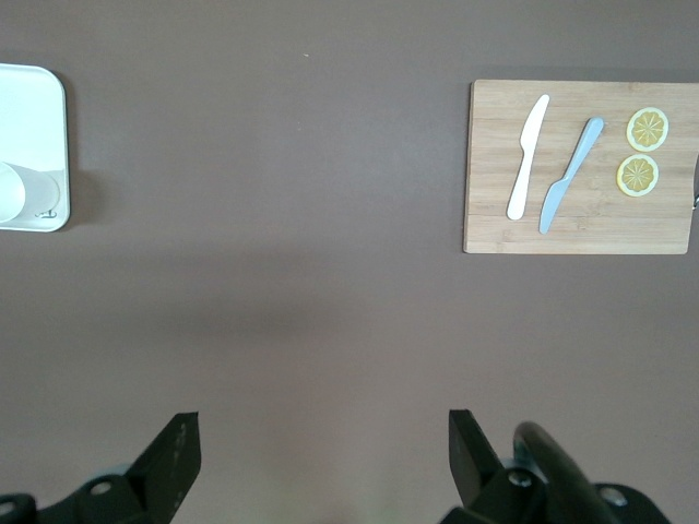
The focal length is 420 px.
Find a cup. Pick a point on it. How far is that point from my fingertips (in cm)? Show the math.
Where the fingertips would meet: at (324, 417), depth: about 16.4 cm
Cup: at (30, 193), depth: about 52.2 cm
Ahead = object depth - fingertip depth = 52.2 - 16.4 = 35.8 cm
Right of the fingertips: about -39.1 cm
Down from the fingertips: about -14.7 cm
Total distance = sqrt(ahead^2 + right^2 + down^2) = sqrt(35.8^2 + (-39.1)^2 + (-14.7)^2) = 55.0 cm
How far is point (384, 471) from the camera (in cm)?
67.2
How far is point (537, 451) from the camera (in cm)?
11.2
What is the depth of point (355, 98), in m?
0.585
